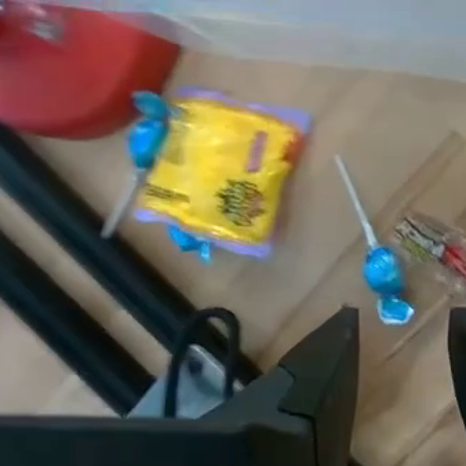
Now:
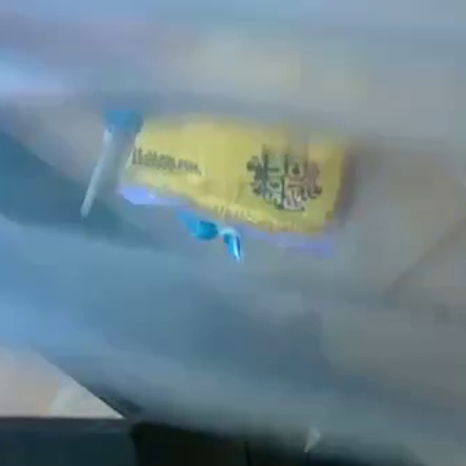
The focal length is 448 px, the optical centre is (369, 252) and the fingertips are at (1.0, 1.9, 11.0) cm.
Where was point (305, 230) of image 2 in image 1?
[252, 241]
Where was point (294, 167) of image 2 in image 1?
[247, 195]
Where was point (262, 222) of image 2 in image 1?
[225, 236]
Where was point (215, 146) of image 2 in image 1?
[198, 182]
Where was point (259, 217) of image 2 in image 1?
[224, 231]
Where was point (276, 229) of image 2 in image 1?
[233, 240]
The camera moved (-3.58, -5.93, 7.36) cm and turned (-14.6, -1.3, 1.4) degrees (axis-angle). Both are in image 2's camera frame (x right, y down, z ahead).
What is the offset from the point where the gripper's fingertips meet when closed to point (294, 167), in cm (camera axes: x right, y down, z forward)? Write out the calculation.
In image 1: (247, 195)
Lens distortion: small
Corrected for the turn = (247, 195) rotated by (14.6, 1.3, -1.4) degrees = (247, 76)
Disparity in y = 76 - 167 = -91 px
Pixels from centre = 76 - 252 = -176 px
Depth = (focal length * move down - pixels from centre * move ahead) / disparity = (448 * (-5.93) - (-176) * 7.36) / (-91) = (-2656.64 - (-1295.36)) / (-91) = -1361.28 / (-91) = 15.0 cm
Right of the camera = (x - centre x) * depth / focal length = (294 - 369) * 15.0 / 448 = -2.5 cm
Down from the camera = (y - centre y) * depth / focal length = (167 - 252) * 15.0 / 448 = -2.8 cm
Offset = (right, down, depth) - fingertips = (-2.5, -2.8, 15.0) - (1.0, 1.9, 11.0) = (-3.5, -4.7, 4.0) cm
Between the fingers? no
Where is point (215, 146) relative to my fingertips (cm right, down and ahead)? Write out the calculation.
In image 1: (198, 182)
Lens distortion: small
Corrected for the turn = (198, 182) rotated by (14.6, 1.3, -1.4) degrees = (194, 63)
Disparity in y = 63 - 146 = -83 px
Pixels from centre = 63 - 252 = -189 px
Depth = (focal length * move down - pixels from centre * move ahead) / disparity = (448 * (-5.93) - (-189) * 7.36) / (-83) = (-2656.64 - (-1391.04)) / (-83) = -1265.6 / (-83) = 15.2 cm
Right of the camera = (x - centre x) * depth / focal length = (215 - 369) * 15.2 / 448 = -5.2 cm
Down from the camera = (y - centre y) * depth / focal length = (146 - 252) * 15.2 / 448 = -3.6 cm
Offset = (right, down, depth) - fingertips = (-5.2, -3.6, 15.2) - (1.0, 1.9, 11.0) = (-6.2, -5.5, 4.2) cm
Between the fingers? no
